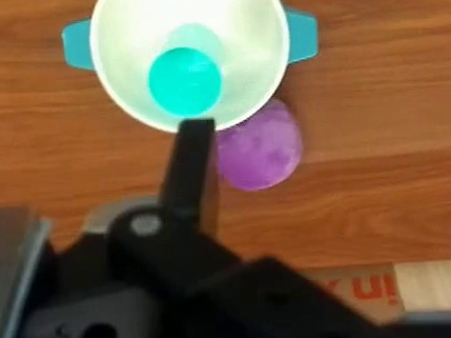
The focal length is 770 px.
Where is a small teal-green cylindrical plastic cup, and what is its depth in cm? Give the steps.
Pixel: (186, 67)
Opposite edges: (150, 69), (221, 71)
Apparent size = sqrt((221 - 150)^2 + (71 - 69)^2) = 71 px
Actual size: about 4.5 cm
Depth = focal length * actual size / apparent size = 770 * 4.5 / 71 = 48.8 cm
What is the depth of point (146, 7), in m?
0.533
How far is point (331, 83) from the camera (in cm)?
55.9
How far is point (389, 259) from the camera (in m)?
0.614
